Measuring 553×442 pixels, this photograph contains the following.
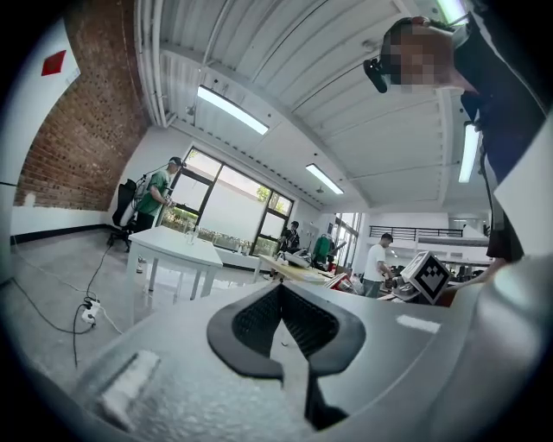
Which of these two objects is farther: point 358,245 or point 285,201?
point 358,245

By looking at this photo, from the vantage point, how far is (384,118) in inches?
47.03

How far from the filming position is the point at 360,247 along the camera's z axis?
5.53 metres

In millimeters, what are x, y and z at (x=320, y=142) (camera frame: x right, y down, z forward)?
(723, -1273, 2022)

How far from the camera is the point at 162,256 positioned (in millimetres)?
580

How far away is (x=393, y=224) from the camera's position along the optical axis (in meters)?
5.05

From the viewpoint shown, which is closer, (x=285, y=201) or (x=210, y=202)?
(x=210, y=202)

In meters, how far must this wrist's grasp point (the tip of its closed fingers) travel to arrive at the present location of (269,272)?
4.10

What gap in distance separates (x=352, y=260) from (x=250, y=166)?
5939 mm

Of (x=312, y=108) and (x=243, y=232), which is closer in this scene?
(x=312, y=108)

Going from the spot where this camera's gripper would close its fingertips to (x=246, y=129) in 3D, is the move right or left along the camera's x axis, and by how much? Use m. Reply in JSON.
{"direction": "left", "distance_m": 0.636}

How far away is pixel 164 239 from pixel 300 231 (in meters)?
3.42

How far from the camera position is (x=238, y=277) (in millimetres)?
2681

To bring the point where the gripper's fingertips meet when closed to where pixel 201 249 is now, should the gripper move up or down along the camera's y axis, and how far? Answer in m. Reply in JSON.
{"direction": "down", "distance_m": 0.215}

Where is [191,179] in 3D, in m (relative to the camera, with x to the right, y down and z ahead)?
(-2.134, -0.900, 2.811)

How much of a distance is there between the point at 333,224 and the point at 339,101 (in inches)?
181.21

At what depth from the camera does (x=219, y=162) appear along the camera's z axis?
3.17m

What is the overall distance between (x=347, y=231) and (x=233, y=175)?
16.740ft

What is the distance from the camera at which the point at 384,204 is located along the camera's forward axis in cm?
310.8

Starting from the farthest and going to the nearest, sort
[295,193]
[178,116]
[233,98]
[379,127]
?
[295,193], [178,116], [233,98], [379,127]

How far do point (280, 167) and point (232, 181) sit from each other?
137.1 cm

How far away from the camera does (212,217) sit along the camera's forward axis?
3.15m

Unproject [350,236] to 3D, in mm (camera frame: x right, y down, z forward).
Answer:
(3274, 894, 5453)

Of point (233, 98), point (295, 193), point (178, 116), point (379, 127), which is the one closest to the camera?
point (379, 127)

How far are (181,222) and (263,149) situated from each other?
261.2cm

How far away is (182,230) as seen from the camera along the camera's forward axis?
274.7 centimetres

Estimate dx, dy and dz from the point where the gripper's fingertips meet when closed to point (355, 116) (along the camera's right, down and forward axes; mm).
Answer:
(1062, -1434, 1278)
